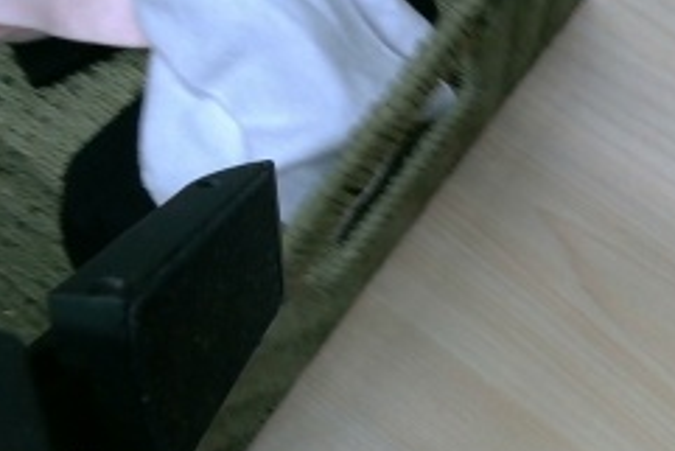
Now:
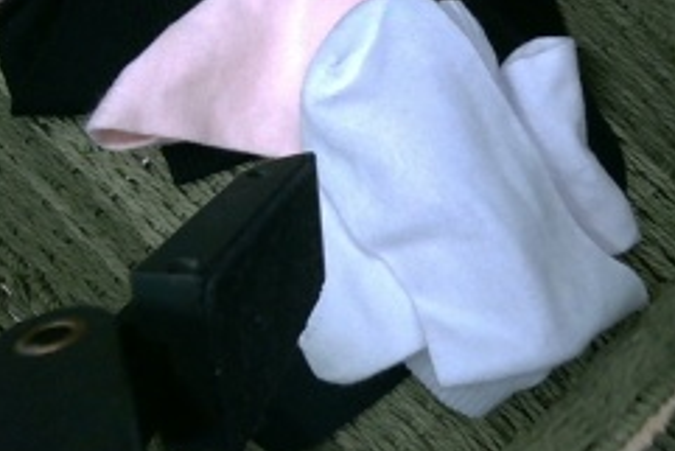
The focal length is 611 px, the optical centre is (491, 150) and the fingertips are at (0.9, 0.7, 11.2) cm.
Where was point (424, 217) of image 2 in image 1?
[233, 34]
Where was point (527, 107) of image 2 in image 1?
out of view
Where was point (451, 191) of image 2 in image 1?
[251, 6]
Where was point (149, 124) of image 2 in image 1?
out of view
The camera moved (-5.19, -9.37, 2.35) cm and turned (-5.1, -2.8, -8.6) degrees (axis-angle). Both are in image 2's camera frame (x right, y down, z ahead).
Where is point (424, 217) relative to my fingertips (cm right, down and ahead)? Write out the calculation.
Match in image 1: (233, 34)
Lens distortion: small
Corrected for the turn = (233, 34) rotated by (5.1, 2.8, 8.6) degrees = (286, -56)
Parallax in y = -56 - 217 = -273 px
Pixels from centre = -56 - 150 = -206 px
Depth = (focal length * move down - pixels from centre * move ahead) / parallax = (611 * (-9.37) - (-206) * 2.35) / (-273) = (-5725.07 - (-484.1)) / (-273) = -5240.97 / (-273) = 19.2 cm
Right of the camera = (x - centre x) * depth / focal length = (424 - 491) * 19.2 / 611 = -2.1 cm
Down from the camera = (y - centre y) * depth / focal length = (217 - 150) * 19.2 / 611 = 2.1 cm
From the fingertips = (right, down, depth) - fingertips = (-2.1, 2.1, 19.2) - (0.9, 0.7, 11.2) = (-3.0, 1.4, 8.0) cm
Is that point where the fingertips would close? no
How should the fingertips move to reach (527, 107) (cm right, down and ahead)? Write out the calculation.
Match in image 1: out of view, so can't triangulate
Estimated depth ~ 21.6 cm
Right of the camera = (x - centre x) * depth / focal length = (527 - 491) * 21.6 / 611 = 1.3 cm
Down from the camera = (y - centre y) * depth / focal length = (107 - 150) * 21.6 / 611 = -1.5 cm
From the fingertips = (right, down, depth) - fingertips = (1.3, -1.5, 21.6) - (0.9, 0.7, 11.2) = (0.4, -2.2, 10.4) cm
Is that point where the fingertips would close? no
